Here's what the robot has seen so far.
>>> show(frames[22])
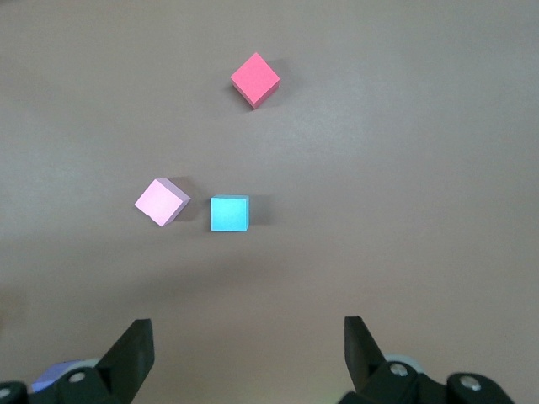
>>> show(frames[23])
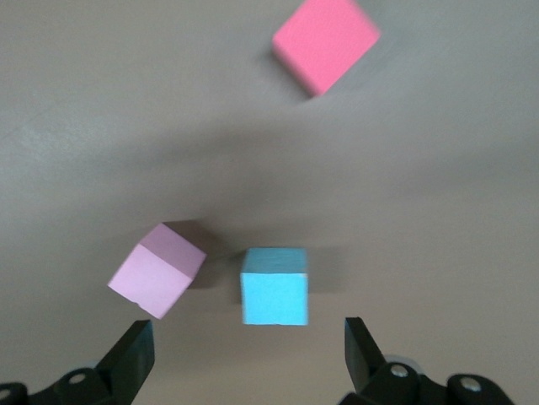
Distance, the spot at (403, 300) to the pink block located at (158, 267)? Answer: 26.9 centimetres
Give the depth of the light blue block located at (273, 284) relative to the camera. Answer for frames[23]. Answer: 30.9 centimetres
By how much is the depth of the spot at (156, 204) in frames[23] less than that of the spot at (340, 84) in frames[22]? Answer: 24.3 centimetres
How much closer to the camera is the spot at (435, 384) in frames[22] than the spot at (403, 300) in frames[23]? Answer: 26.6 centimetres
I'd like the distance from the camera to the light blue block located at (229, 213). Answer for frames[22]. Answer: 56.7 centimetres
